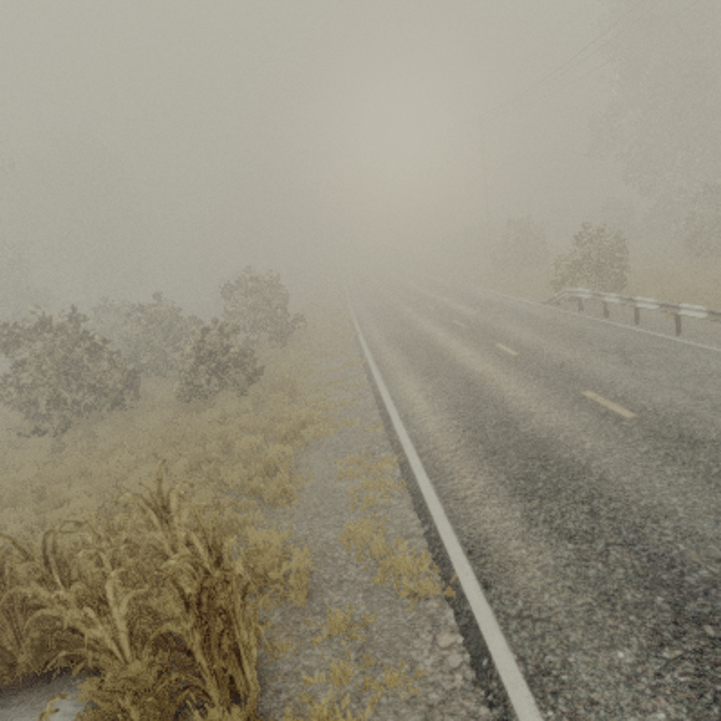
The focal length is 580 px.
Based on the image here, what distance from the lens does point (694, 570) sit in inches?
223

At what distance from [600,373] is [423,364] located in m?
5.19

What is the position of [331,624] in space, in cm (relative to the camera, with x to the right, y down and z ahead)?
(-32, 286, 603)

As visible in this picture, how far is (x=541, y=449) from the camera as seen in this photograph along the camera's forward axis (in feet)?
30.1

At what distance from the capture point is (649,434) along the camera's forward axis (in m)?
8.99

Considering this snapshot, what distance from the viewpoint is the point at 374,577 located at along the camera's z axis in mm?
6661

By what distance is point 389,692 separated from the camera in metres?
4.96

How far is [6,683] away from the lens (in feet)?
20.0

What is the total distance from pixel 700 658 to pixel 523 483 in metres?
3.64

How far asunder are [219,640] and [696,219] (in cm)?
3003

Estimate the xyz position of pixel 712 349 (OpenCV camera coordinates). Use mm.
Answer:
(7714, -164, 13384)

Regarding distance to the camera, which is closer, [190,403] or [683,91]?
[190,403]

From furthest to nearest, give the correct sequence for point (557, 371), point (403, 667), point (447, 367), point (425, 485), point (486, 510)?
point (447, 367) → point (557, 371) → point (425, 485) → point (486, 510) → point (403, 667)

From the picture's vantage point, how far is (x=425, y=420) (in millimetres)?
11760

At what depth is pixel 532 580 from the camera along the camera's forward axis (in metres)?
5.96

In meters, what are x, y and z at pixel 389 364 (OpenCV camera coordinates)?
(0.82, 0.18, 17.65)

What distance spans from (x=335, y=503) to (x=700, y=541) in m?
4.90

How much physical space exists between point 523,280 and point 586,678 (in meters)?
29.5

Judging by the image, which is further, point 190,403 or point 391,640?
point 190,403

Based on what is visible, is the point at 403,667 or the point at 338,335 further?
the point at 338,335

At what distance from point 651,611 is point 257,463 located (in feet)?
22.6

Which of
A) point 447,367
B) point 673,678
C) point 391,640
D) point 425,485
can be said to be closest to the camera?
point 673,678

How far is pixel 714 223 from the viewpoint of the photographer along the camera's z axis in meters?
26.2
